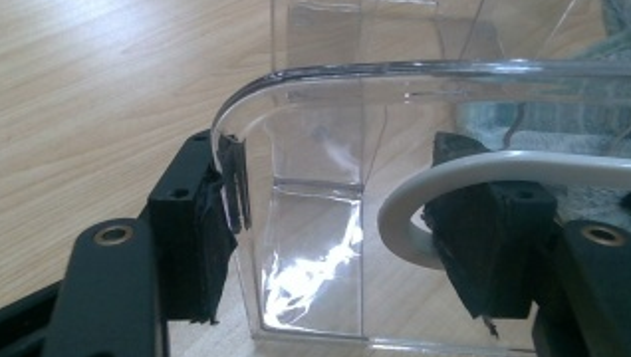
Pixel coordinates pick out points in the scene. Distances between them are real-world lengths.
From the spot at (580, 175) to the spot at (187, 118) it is 0.207 m.
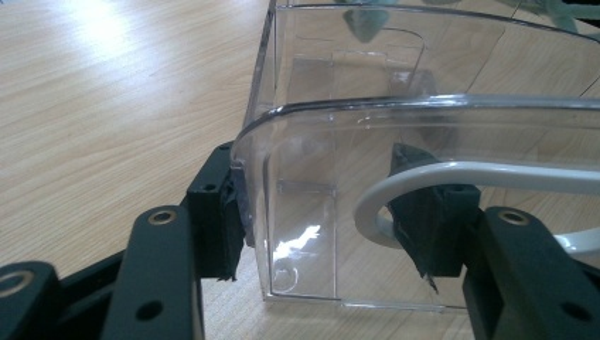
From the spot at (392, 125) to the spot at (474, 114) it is 0.020 m.
